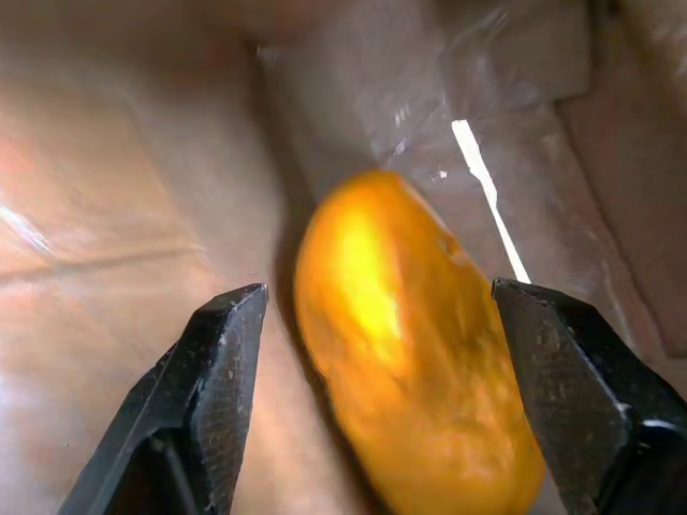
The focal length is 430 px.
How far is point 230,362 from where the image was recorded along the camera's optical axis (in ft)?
0.243

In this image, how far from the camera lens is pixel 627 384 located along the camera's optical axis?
2.38 inches

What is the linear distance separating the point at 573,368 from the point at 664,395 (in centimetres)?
1.2

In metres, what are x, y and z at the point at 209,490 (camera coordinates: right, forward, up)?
(-0.020, 0.065, -0.036)

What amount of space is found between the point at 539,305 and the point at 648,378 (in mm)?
23

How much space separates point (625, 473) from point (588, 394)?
0.038ft

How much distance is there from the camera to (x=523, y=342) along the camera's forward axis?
0.088m

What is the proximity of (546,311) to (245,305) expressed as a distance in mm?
58

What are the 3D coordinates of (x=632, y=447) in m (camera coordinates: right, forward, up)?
(0.042, 0.059, -0.027)

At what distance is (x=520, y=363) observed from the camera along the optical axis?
0.089m

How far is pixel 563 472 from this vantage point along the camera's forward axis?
72 millimetres

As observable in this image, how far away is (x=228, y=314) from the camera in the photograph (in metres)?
0.078

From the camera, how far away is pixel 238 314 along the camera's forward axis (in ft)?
0.266

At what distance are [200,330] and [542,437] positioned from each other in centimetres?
6.6

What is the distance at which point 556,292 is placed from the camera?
0.274 feet

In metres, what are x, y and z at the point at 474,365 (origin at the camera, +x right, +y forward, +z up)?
(0.033, 0.102, -0.026)

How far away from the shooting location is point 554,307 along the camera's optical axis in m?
0.077
